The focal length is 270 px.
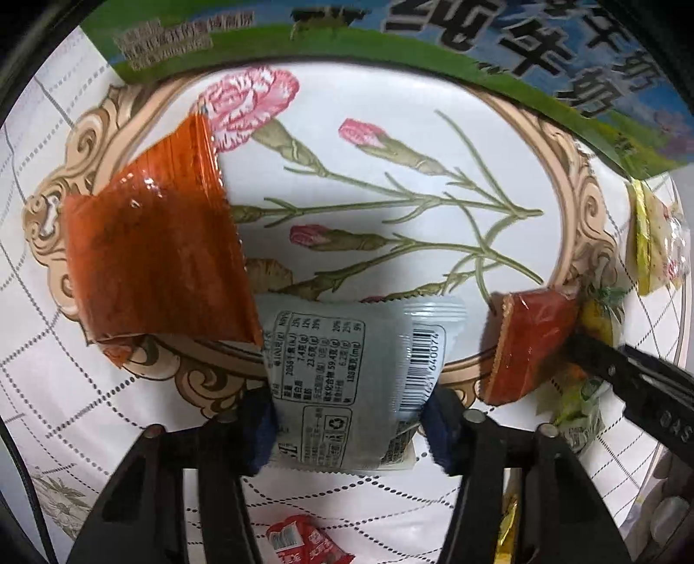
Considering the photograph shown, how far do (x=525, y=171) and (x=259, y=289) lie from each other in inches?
4.86

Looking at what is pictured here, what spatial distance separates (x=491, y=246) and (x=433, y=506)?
179 millimetres

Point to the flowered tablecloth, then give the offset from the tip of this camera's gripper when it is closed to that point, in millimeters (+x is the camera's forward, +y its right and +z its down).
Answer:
[391,173], offset (-43, 15, -77)

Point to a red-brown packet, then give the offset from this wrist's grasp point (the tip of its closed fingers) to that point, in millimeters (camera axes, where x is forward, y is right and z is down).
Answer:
(529,342), offset (-29, 84, -12)

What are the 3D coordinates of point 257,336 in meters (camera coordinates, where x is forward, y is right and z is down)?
(0.087, -0.031, 0.015)

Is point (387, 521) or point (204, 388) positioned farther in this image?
point (387, 521)

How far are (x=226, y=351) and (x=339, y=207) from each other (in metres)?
0.076

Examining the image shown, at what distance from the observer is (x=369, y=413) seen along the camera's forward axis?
0.085m

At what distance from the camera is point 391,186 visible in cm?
8.9

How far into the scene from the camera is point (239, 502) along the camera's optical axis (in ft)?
0.144

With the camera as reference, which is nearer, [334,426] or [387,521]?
[334,426]

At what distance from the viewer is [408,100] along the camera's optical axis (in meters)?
0.084

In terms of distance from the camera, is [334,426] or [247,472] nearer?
[247,472]

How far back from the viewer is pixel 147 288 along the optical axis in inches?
3.35

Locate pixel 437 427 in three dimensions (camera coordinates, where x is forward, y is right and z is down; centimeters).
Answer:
(7.9, 3.0, 4.5)

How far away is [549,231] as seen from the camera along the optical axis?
0.095 meters

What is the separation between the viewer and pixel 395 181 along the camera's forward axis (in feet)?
0.290

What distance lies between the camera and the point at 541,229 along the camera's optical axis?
0.311 ft

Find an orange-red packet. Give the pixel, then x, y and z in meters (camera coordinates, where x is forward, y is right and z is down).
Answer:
(151,256), at (0.083, -0.076, -0.014)

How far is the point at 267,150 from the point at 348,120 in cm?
3.2

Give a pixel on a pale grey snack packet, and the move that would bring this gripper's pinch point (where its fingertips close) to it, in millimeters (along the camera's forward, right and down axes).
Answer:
(338, 373), offset (-47, -3, -9)
